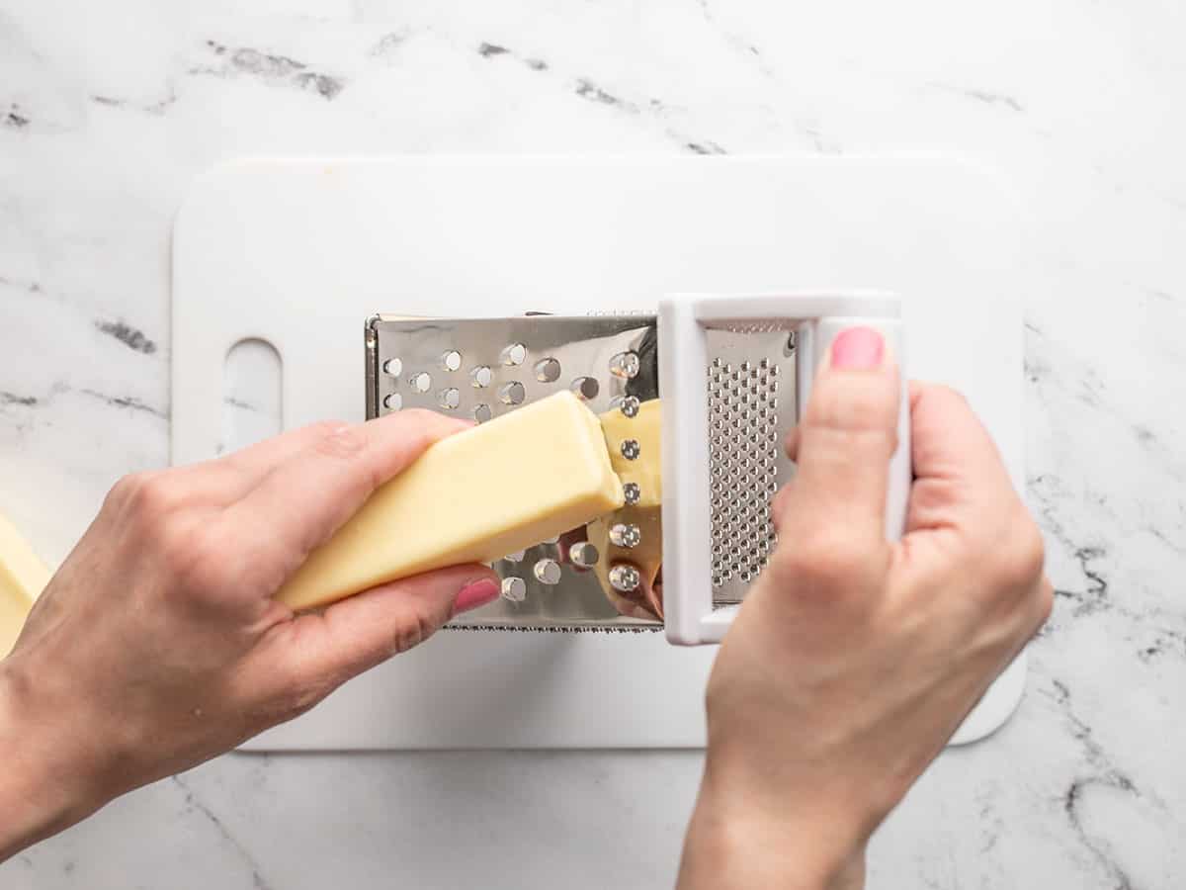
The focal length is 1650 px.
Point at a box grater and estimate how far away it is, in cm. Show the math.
Location: (701, 434)
Endpoints: (369, 415), (905, 444)
Apparent size = sqrt((905 - 369)^2 + (444 - 415)^2) = 537 px
Physical size: about 17.5 cm
Depth = focal length * physical size / apparent size = 1650 * 17.5 / 537 = 53.8 cm
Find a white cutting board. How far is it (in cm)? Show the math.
Location: (569, 263)
Endpoints: (172, 429), (1020, 281)
Apparent size = sqrt((1020 - 172)^2 + (429 - 281)^2) = 861 px
Physical size: about 33.1 cm
Depth = focal length * physical size / apparent size = 1650 * 33.1 / 861 = 63.4 cm
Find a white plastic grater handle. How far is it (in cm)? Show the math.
Location: (694, 426)
Endpoints: (668, 640), (812, 291)
Apparent size = sqrt((812 - 668)^2 + (640 - 291)^2) = 378 px
Physical size: about 11.3 cm
Depth = focal length * physical size / apparent size = 1650 * 11.3 / 378 = 49.3 cm
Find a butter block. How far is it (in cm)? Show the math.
Location: (468, 500)
Endpoints: (277, 593), (604, 439)
Apparent size = sqrt((604 - 277)^2 + (593 - 439)^2) = 361 px
Physical size: about 10.9 cm
Depth = focal length * physical size / apparent size = 1650 * 10.9 / 361 = 49.8 cm
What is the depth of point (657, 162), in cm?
63.2
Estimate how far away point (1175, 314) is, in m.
0.64
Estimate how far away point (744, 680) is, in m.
0.44
